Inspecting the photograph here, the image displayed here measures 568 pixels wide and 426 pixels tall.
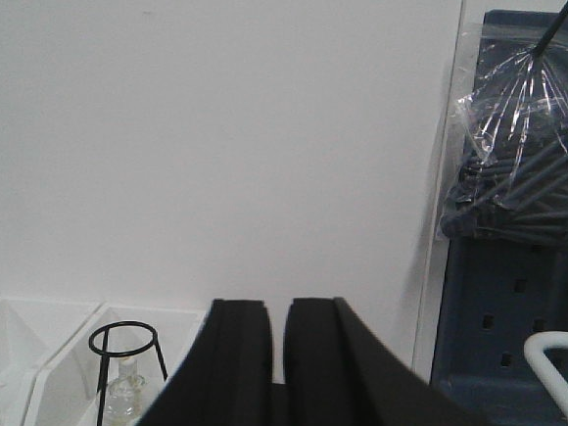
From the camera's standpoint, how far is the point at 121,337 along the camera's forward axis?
0.638 meters

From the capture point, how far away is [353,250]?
693 millimetres

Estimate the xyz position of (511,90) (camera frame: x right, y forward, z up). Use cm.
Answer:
(27.5, 59.2, 14.8)

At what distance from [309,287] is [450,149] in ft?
0.893

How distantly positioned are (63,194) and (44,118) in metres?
0.108

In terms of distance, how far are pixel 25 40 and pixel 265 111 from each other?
12.99 inches

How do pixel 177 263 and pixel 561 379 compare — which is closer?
pixel 561 379

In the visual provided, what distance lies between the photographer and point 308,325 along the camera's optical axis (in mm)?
101

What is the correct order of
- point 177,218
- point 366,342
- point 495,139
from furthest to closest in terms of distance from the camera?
1. point 177,218
2. point 495,139
3. point 366,342

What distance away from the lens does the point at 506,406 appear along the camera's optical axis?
64.7cm

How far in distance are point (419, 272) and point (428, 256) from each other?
0.030m

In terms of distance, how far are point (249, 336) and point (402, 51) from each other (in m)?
0.602

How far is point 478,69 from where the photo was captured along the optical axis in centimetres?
61.1

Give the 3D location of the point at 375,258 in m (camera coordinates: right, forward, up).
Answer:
(0.130, 0.694, -0.064)

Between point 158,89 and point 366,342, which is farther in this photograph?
point 158,89

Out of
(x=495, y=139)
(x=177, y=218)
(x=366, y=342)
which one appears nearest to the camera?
(x=366, y=342)

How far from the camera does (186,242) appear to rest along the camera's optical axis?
0.699m

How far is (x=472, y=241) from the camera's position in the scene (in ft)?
2.123

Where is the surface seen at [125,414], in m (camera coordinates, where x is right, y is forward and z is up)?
(-0.196, 0.607, -0.250)

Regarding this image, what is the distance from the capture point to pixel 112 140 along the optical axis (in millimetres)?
666

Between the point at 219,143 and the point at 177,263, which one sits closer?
the point at 219,143

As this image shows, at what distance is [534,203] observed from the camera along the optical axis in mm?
572

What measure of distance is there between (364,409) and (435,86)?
62.2 centimetres
